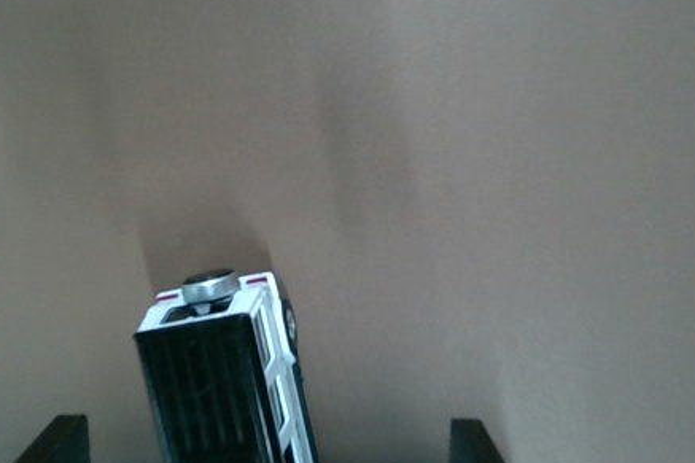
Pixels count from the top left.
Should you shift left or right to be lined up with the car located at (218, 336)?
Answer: Left.
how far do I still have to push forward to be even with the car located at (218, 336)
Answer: 2.9 cm.
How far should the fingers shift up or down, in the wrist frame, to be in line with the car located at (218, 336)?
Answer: Up: 1.7 cm.
